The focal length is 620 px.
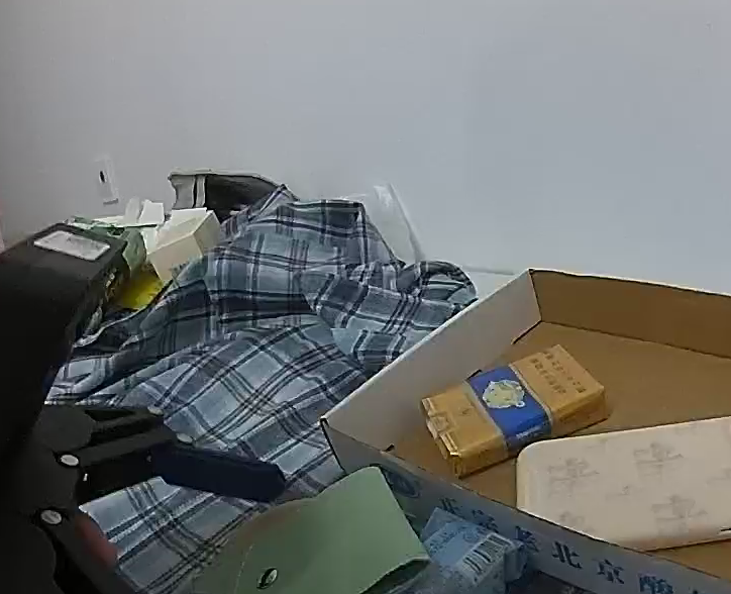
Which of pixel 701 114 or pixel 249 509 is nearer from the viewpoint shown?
pixel 249 509

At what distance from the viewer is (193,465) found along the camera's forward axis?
242 mm

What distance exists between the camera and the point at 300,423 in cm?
38.0

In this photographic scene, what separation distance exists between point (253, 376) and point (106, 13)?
2.766ft

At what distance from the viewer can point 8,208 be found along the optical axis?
5.712ft

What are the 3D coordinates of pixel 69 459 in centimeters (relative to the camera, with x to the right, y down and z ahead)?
(-10.9, 5.2, 20.0)

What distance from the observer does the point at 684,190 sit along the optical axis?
0.43 m

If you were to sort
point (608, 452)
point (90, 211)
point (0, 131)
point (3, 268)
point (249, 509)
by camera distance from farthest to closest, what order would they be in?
point (0, 131) > point (90, 211) > point (249, 509) > point (608, 452) > point (3, 268)

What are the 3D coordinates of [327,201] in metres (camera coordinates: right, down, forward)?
(-0.037, -0.090, 0.579)

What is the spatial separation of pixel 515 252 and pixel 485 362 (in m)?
0.22

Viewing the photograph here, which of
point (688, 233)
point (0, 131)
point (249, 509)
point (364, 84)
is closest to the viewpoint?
point (249, 509)

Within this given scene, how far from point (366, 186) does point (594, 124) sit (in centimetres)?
27.1

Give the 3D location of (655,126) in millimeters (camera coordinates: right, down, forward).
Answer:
(215, -141, 434)

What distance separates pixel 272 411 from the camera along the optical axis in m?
0.40

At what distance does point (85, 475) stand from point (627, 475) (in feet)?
0.72

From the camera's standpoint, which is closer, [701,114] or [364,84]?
[701,114]

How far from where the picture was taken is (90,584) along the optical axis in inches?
5.84

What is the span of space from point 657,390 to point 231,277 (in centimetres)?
35.3

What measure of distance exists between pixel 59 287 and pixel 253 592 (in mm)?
137

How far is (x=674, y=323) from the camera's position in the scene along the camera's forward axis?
327 millimetres

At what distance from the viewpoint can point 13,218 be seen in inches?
68.17

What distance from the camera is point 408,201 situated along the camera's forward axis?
2.091ft
